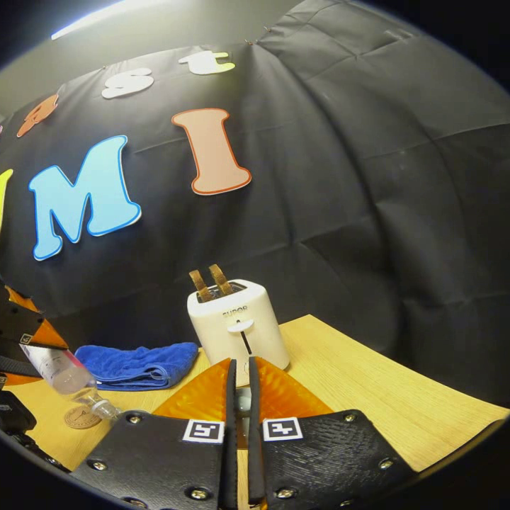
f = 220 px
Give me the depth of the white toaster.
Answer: It's 287 mm away.
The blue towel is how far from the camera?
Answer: 357 mm from the camera.
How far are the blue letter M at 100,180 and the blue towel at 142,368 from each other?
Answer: Straight line: 507 mm.
